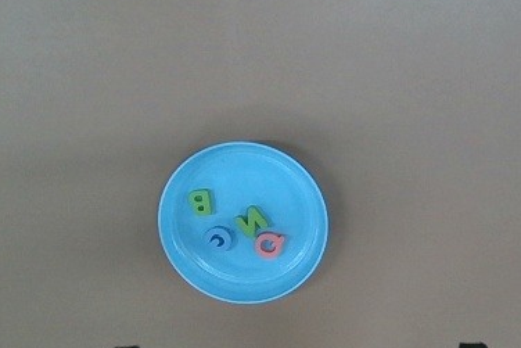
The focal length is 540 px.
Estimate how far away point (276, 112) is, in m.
0.62
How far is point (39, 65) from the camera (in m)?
0.62
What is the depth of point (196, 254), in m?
0.65
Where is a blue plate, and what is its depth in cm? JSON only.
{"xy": [241, 218], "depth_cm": 64.2}
